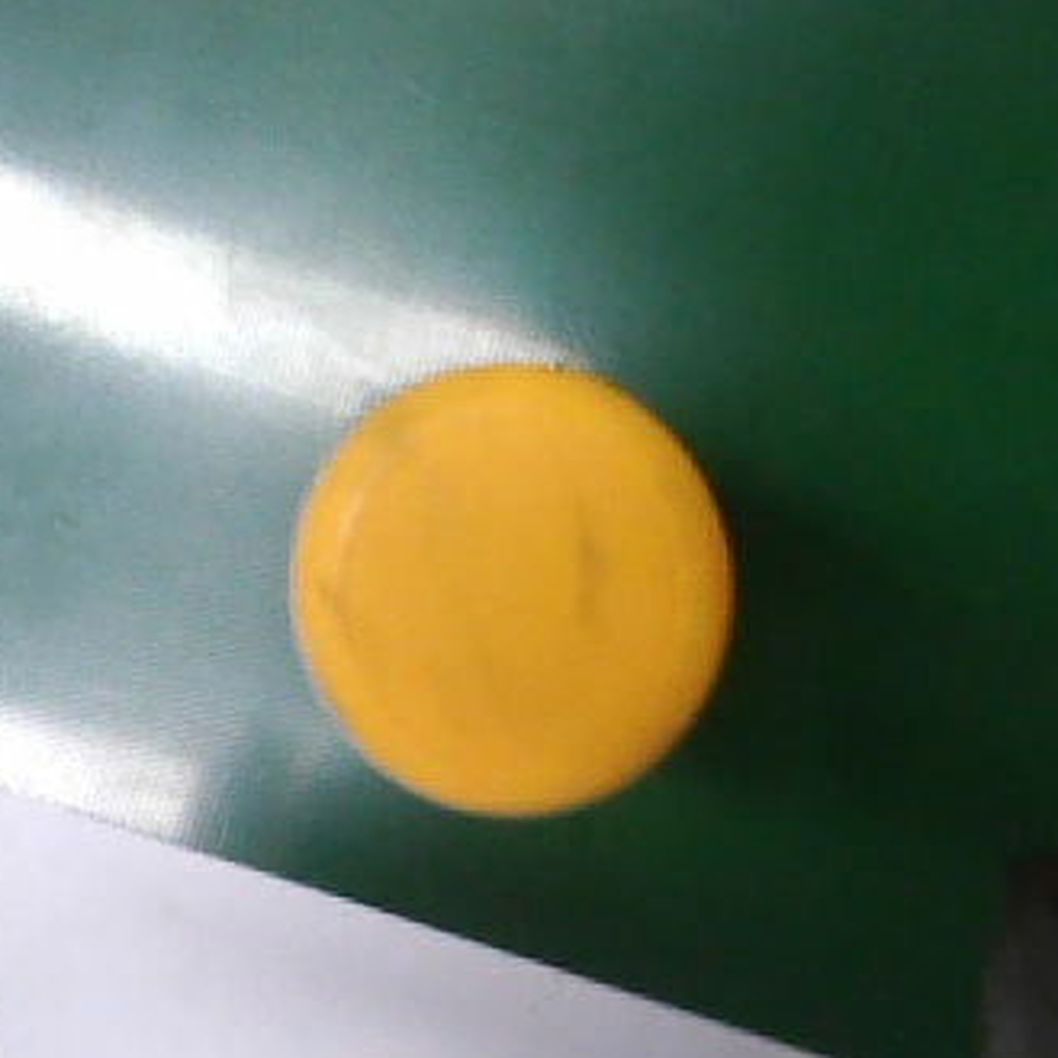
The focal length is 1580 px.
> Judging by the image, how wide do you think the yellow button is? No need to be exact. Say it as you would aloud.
forty-one millimetres
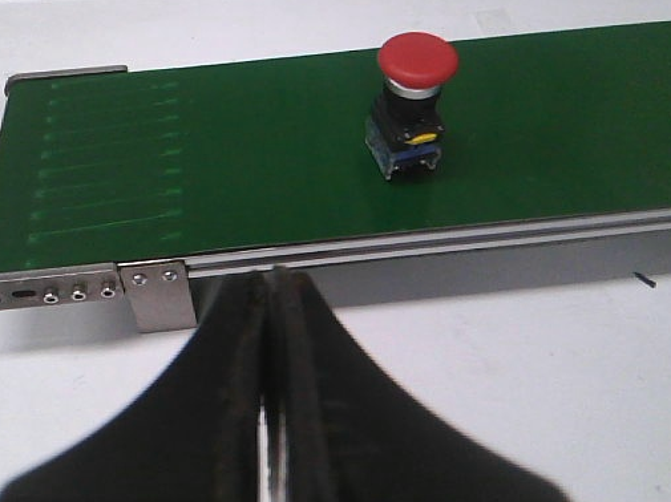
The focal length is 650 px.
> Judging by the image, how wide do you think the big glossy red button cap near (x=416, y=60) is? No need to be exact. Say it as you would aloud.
thirty-eight millimetres
